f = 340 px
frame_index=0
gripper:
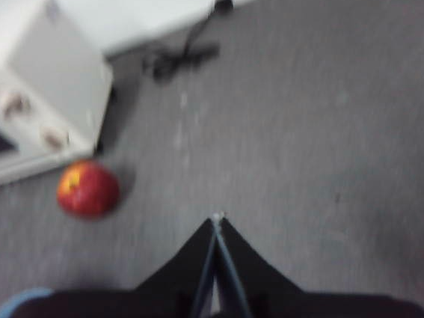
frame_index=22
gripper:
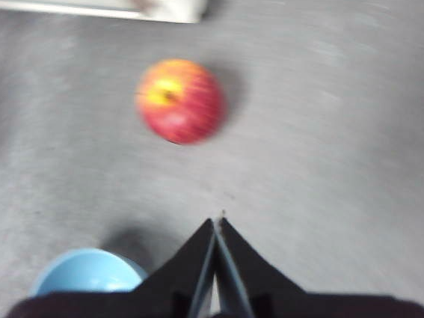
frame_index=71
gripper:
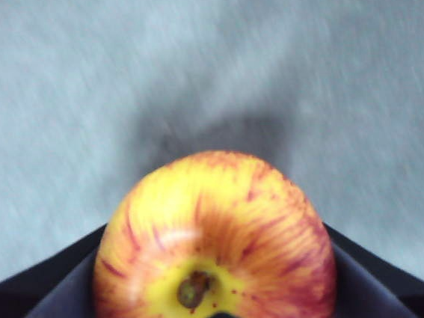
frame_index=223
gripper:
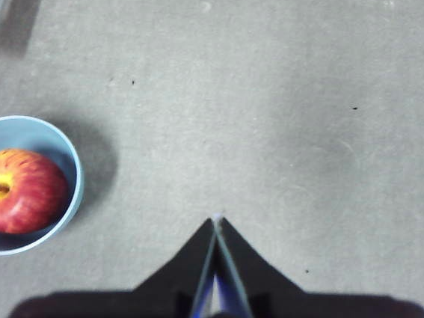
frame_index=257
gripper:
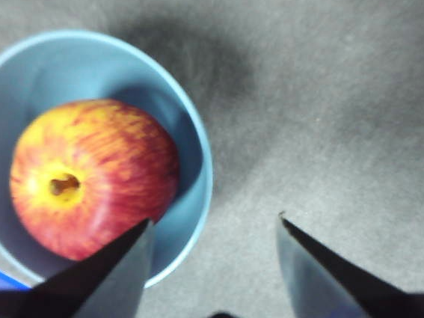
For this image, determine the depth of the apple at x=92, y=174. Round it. Roughly 14 centimetres.
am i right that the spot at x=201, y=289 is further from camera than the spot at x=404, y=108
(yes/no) Yes.
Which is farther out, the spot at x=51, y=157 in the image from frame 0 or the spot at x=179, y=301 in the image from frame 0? The spot at x=51, y=157 in the image from frame 0.
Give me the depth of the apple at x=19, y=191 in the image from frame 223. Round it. Roughly 28 centimetres.
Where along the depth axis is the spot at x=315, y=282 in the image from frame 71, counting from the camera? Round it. Roughly 8 centimetres.
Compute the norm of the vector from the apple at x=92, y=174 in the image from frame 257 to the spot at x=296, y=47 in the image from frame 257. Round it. Roughly 12 centimetres.
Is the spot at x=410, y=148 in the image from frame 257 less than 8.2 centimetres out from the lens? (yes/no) No.
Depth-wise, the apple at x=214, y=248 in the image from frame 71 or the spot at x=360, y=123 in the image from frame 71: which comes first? The apple at x=214, y=248 in the image from frame 71.
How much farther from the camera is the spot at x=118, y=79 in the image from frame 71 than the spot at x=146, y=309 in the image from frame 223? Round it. 9 centimetres.
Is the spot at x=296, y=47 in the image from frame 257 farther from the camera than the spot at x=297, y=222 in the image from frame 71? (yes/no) Yes.
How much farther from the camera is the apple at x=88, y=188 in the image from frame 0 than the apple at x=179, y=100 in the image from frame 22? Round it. 14 centimetres.
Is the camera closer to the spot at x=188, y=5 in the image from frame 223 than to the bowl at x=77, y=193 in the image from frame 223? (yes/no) No.
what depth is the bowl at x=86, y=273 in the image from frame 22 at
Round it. Roughly 32 centimetres.
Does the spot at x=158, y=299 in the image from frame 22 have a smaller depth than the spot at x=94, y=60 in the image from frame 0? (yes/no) Yes.
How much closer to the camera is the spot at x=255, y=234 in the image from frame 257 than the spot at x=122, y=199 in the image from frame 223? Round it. 14 centimetres.
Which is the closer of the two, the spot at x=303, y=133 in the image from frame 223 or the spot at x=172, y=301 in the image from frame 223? The spot at x=172, y=301 in the image from frame 223.
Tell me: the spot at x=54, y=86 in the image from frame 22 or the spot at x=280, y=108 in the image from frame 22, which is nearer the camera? The spot at x=280, y=108 in the image from frame 22.
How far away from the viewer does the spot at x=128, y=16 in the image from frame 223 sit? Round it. Roughly 40 centimetres.
